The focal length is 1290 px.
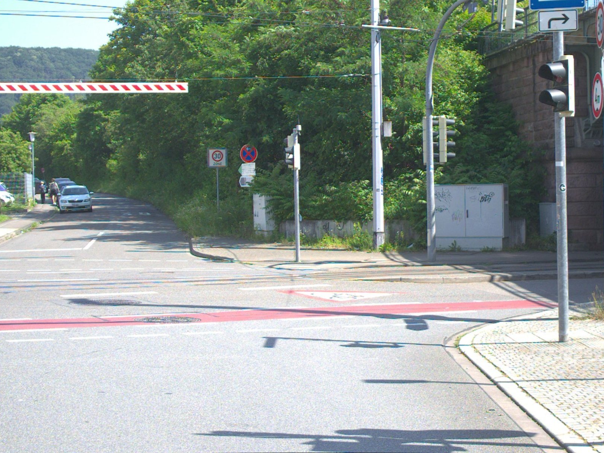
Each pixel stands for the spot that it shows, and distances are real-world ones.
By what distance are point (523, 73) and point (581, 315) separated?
854 inches

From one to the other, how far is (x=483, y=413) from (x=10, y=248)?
29490 millimetres

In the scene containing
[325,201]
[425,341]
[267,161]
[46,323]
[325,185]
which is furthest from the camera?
[267,161]

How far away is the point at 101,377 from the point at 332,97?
26.5 m

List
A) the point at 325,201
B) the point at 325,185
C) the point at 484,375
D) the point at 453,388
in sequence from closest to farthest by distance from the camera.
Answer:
1. the point at 453,388
2. the point at 484,375
3. the point at 325,201
4. the point at 325,185

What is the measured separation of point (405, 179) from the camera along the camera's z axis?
37.1 m

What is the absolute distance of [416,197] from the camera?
36.1 meters

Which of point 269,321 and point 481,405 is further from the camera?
point 269,321

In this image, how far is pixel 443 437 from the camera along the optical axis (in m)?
8.73

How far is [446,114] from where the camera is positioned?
3576cm

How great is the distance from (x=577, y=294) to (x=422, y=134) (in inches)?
593

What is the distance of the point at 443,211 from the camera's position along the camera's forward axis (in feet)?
102

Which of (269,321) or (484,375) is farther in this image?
(269,321)

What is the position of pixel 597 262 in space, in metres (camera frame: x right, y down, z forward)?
(6.24, 0.76, 27.30)

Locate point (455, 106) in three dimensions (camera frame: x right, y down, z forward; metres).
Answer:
(4.24, -3.29, 35.54)

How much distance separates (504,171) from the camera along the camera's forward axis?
34.5 metres

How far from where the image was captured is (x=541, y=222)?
3453 centimetres

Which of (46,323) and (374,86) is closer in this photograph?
(46,323)

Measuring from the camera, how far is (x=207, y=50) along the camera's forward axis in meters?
48.8

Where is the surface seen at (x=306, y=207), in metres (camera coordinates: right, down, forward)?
(0.12, -0.52, 36.77)

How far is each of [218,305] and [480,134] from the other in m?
19.7

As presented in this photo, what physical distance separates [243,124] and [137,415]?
31.2 metres

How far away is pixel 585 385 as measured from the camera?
10.8m
